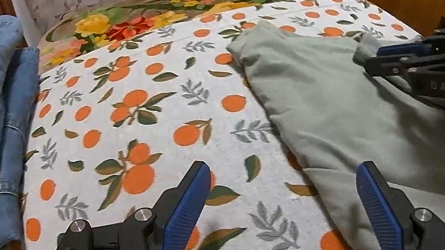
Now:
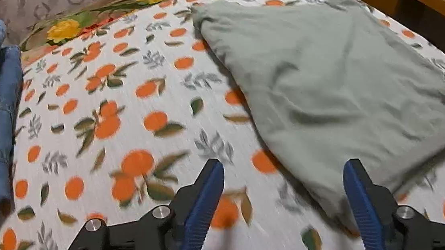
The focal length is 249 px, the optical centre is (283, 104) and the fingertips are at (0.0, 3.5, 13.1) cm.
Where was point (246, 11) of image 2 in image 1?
[304, 40]
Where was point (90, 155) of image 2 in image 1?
[116, 209]
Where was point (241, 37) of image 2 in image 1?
[300, 72]
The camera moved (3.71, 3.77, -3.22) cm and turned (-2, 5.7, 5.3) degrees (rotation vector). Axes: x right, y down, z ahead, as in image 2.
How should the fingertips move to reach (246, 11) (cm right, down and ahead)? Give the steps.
In image 1: (304, 40)
Lens distortion: too large to triangulate
Estimated depth ≈ 29.5 cm
Right of the camera ≈ -4.7 cm
Down from the camera ≈ -11.7 cm
From the fingertips = (right, down, depth) − fingertips = (-4.7, -11.7, 29.5) − (0.0, 3.5, 13.1) = (-4.7, -15.2, 16.4) cm
Would the fingertips close on that exact spot? no
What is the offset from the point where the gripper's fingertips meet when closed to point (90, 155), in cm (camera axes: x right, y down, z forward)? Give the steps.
In image 1: (116, 209)
Lens distortion: too large to triangulate
Estimated depth ≈ 15.3 cm
Right of the camera ≈ -15.6 cm
Down from the camera ≈ 4.1 cm
From the fingertips = (right, down, depth) − fingertips = (-15.6, 4.1, 15.3) − (0.0, 3.5, 13.1) = (-15.6, 0.6, 2.2) cm
Would the fingertips close on that exact spot? no
